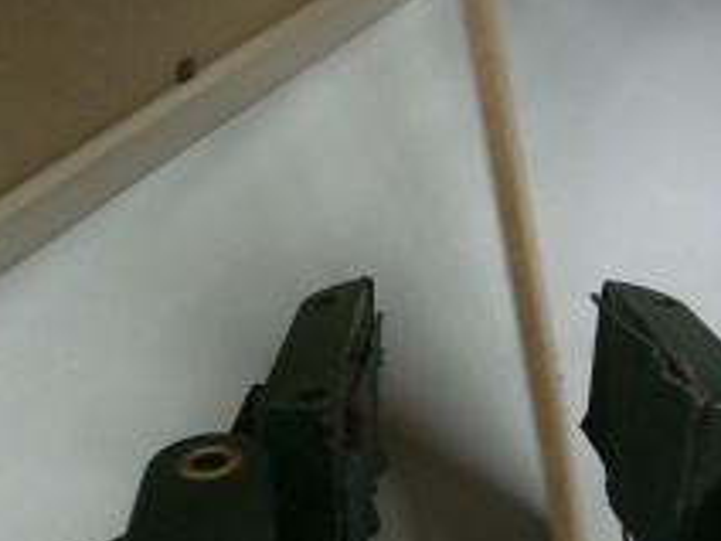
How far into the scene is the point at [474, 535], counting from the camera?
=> 5.5 inches
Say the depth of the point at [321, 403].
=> 3.0 inches
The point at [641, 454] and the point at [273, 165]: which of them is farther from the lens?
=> the point at [273, 165]
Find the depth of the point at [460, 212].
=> 7.4 inches
